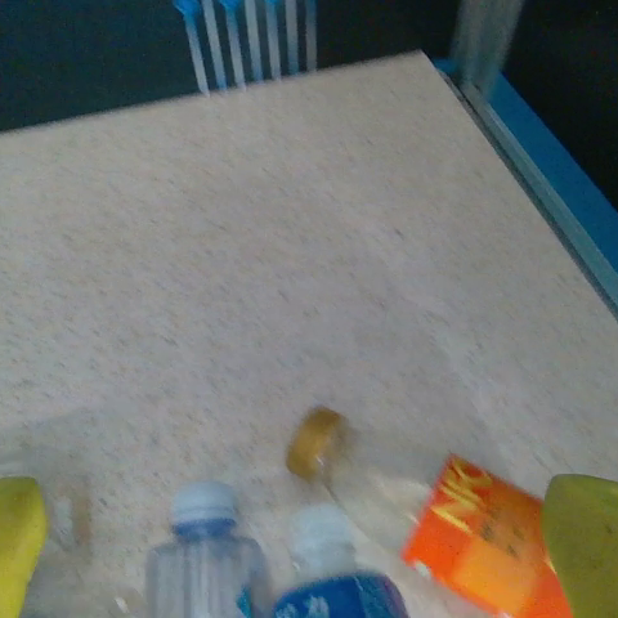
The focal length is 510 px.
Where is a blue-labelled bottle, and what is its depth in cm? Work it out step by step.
Pixel: (209, 573)
Edge pixels: (152, 549), (260, 549)
Apparent span = 260 − 152 = 108 px
Physical span ≈ 5.4 cm
Distance = focal length × physical span ÷ apparent span = 510 × 5.4 ÷ 108 = 25.5 cm
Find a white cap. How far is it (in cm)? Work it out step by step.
Pixel: (202, 501)
Edge pixels: (173, 504), (234, 500)
Apparent span = √((234 − 173)² + (504 − 500)²) = 61 px
Physical span ≈ 3.1 cm
Distance = focal length × physical span ÷ apparent span = 510 × 3.1 ÷ 61 = 25.9 cm
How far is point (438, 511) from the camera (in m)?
0.22
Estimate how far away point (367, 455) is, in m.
0.29
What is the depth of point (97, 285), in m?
0.38
